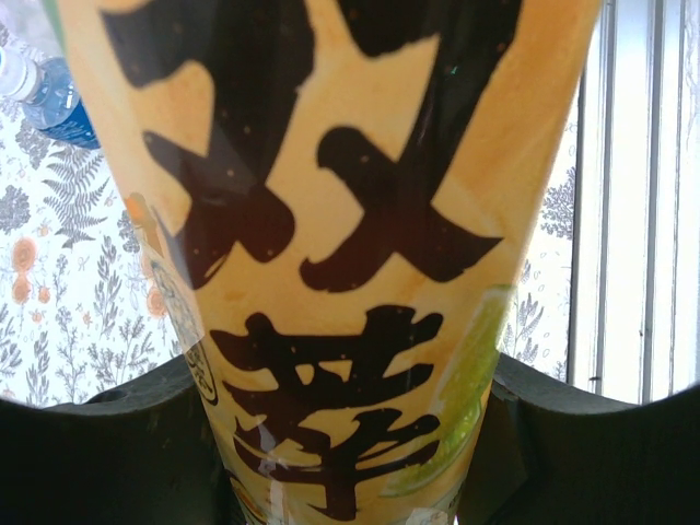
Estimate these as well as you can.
Of pixel (x=155, y=354) and pixel (x=476, y=337), which has the smaller depth?
=> pixel (x=476, y=337)
What's the length of the vector from pixel (x=211, y=368) to pixel (x=483, y=400)? No need to be exact.
=> 49 millimeters
What depth does the camera see pixel (x=211, y=368) at? No need to be exact.
=> 68 millimeters
Please compute the straight-line distance between pixel (x=403, y=290) and pixel (x=155, y=354). No need to be exact.
=> 431 millimeters
